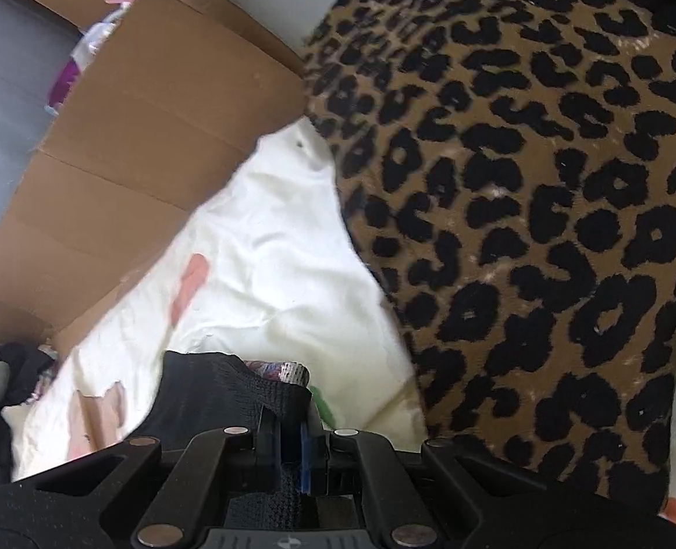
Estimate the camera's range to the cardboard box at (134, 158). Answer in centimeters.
It's 41.4cm away.

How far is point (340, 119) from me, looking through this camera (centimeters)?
It's roughly 23.2cm from the lens.

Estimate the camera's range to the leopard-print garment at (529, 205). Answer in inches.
The camera is 6.1in from the leopard-print garment at (529, 205).

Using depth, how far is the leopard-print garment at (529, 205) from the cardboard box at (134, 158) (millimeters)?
About 401mm.

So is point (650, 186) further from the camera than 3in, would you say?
Yes.

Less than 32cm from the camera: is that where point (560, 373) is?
Yes.

